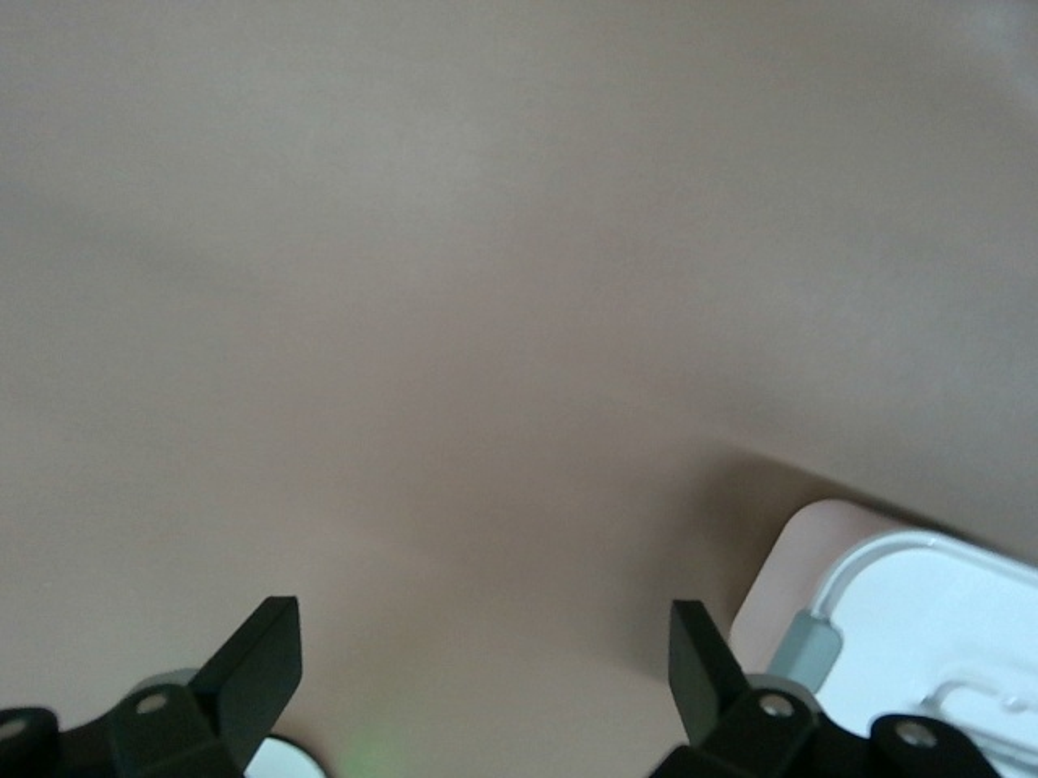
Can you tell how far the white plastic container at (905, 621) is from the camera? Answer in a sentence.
The white plastic container at (905, 621) sits about 447 millimetres away.
